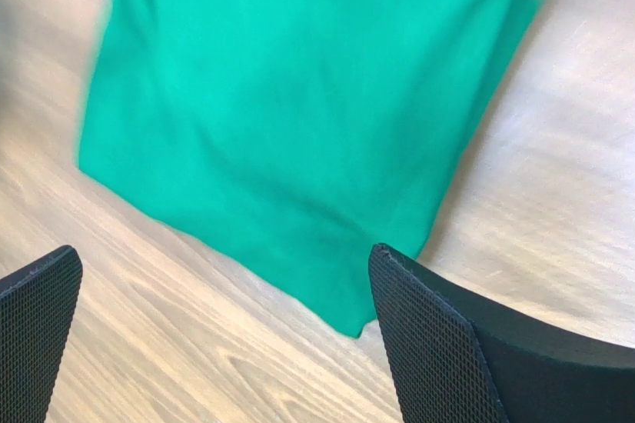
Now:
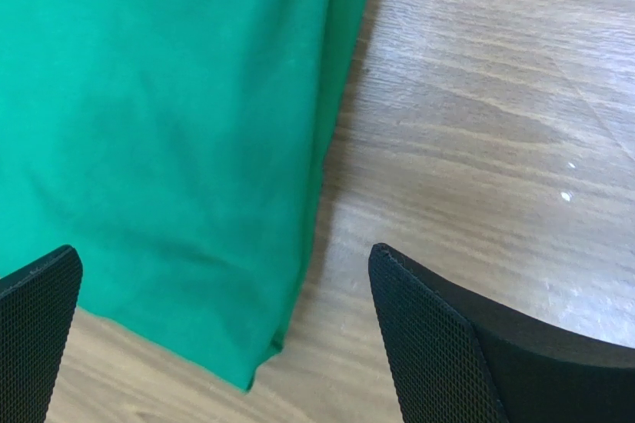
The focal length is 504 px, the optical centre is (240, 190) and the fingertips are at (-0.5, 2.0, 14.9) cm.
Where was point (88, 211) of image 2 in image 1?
[245, 162]
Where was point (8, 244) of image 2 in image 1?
[160, 183]
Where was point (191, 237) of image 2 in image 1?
[332, 200]
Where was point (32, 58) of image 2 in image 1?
[223, 37]
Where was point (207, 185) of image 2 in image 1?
[358, 158]
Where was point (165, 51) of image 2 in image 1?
[350, 43]
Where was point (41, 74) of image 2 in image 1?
[228, 50]
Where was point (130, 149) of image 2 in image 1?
[296, 119]
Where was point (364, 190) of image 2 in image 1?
[490, 183]
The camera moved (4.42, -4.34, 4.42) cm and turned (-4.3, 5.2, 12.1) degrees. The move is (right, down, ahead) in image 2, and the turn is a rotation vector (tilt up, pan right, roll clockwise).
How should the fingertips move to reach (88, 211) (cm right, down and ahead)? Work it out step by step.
In image 1: (245, 162)
Lens distortion: small
Without the rotation = (245, 162) rotated by (4.3, -5.2, -12.1) degrees = (189, 128)
Shift in x = 189 - 88 = 101 px
Pixels from centre = 189 - 240 = -51 px
Depth = (focal length × move right - pixels from centre × move ahead) / shift = (504 × 4.42 - (-51) × 4.42) / 101 = (2227.68 - (-225.42)) / 101 = 2453.1 / 101 = 24.3 cm
Right of the camera = (x - centre x) × depth / focal length = (88 - 240) × 24.3 / 504 = -7.3 cm
Down from the camera = (y - centre y) × depth / focal length = (211 - 190) × 24.3 / 504 = 1.0 cm
Offset = (right, down, depth) - fingertips = (-7.3, 1.0, 24.3) - (-0.5, 2.0, 14.9) = (-6.8, -1.0, 9.4) cm
Is that point where the fingertips would close? no
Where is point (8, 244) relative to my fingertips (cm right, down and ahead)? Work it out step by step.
In image 1: (160, 183)
Lens distortion: small
Without the rotation = (160, 183) rotated by (4.3, -5.2, -12.1) degrees = (109, 167)
Shift in x = 109 - 8 = 101 px
Pixels from centre = 109 - 240 = -131 px
Depth = (focal length × move right - pixels from centre × move ahead) / shift = (504 × 4.42 - (-131) × 4.42) / 101 = (2227.68 - (-579.02)) / 101 = 2806.7 / 101 = 27.8 cm
Right of the camera = (x - centre x) × depth / focal length = (8 - 240) × 27.8 / 504 = -12.8 cm
Down from the camera = (y - centre y) × depth / focal length = (244 - 190) × 27.8 / 504 = 3.0 cm
Offset = (right, down, depth) - fingertips = (-12.8, 3.0, 27.8) - (-0.5, 2.0, 14.9) = (-12.3, 1.0, 12.9) cm
Is that point where the fingertips would close? no
